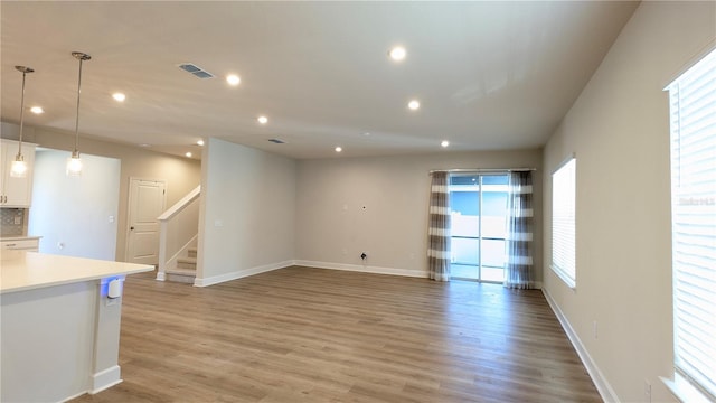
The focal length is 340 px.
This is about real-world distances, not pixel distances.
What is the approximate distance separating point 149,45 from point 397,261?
6.12m

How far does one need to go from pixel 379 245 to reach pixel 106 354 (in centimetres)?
571

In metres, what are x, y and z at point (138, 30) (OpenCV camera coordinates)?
(-1.58, -1.22, 2.46)

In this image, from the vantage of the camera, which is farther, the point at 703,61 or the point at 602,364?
the point at 602,364

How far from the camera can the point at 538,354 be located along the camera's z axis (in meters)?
3.36

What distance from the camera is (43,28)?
2.46 m

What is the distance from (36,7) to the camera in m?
2.21

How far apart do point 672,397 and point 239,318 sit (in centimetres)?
403

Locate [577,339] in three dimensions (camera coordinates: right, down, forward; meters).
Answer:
(2.19, 1.37, 3.41)

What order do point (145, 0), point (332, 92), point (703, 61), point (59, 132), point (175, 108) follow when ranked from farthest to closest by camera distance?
point (59, 132), point (175, 108), point (332, 92), point (145, 0), point (703, 61)

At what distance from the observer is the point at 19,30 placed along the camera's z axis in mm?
2492

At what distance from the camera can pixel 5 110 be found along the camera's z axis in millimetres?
4551

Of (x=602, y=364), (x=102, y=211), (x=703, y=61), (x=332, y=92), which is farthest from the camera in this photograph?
(x=102, y=211)

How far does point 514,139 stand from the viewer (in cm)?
581

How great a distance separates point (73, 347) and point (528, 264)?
6.61 m

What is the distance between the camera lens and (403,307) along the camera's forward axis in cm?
499

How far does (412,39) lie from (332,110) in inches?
76.5

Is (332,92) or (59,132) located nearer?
(332,92)

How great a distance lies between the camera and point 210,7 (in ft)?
7.08

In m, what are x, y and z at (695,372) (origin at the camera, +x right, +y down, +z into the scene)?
(1.46, 0.74, 1.49)

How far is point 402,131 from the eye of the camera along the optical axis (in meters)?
5.38

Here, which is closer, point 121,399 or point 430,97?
point 121,399

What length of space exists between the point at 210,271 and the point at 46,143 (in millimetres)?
3439
